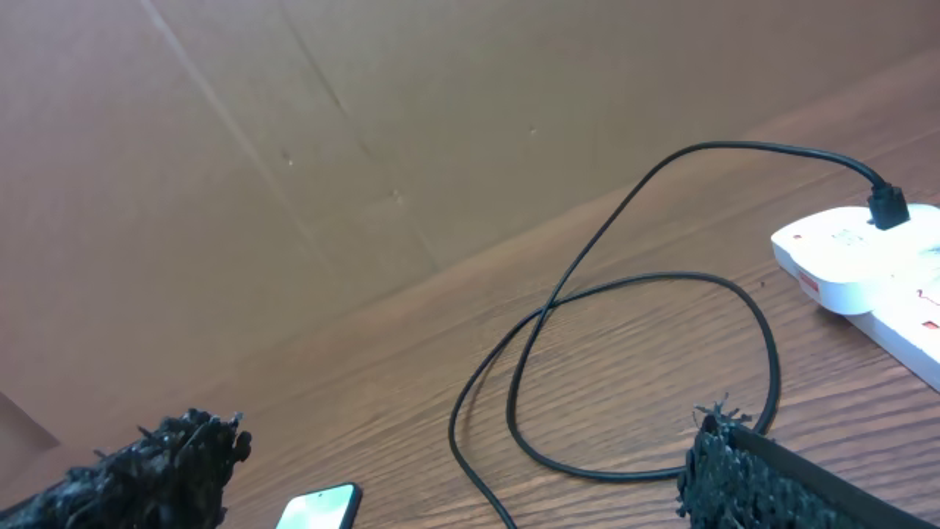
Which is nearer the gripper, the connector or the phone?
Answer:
The connector.
